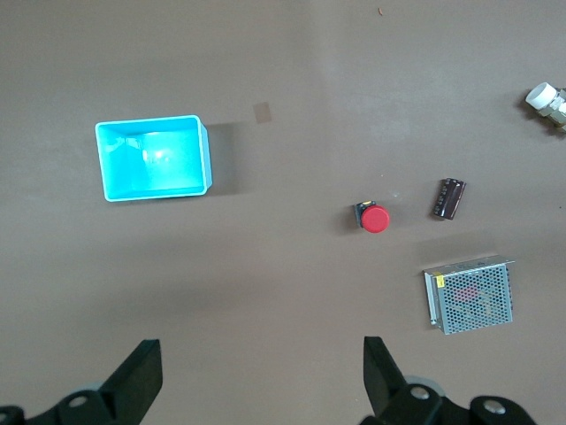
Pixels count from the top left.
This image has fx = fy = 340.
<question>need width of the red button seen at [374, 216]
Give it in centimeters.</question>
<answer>4.0 cm</answer>
